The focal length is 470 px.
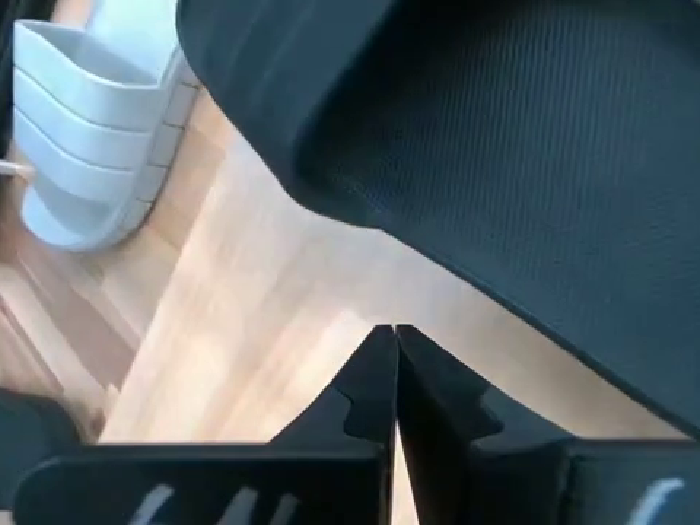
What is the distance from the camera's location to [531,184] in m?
0.111

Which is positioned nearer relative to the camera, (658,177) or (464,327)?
(658,177)

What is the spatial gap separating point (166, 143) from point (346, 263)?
0.160m

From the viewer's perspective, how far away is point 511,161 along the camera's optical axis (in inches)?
4.45

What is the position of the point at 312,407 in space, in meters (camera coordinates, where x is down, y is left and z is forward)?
(0.021, 0.005, 0.067)

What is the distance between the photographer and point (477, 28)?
0.113 m

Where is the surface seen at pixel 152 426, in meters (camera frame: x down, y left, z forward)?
(0.079, 0.095, 0.227)

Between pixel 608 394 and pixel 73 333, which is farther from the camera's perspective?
pixel 73 333

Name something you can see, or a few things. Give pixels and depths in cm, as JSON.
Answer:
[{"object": "black slide", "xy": [535, 174], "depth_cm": 11.1}]

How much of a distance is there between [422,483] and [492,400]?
0.85 inches

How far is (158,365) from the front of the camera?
0.226 m

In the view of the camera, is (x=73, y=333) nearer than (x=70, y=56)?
No

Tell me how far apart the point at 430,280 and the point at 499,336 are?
0.094 feet

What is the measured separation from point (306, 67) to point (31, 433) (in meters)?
0.340

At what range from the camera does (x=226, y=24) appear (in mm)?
127

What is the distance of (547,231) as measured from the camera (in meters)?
0.109

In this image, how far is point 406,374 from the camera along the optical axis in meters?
0.085

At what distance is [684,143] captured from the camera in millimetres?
98
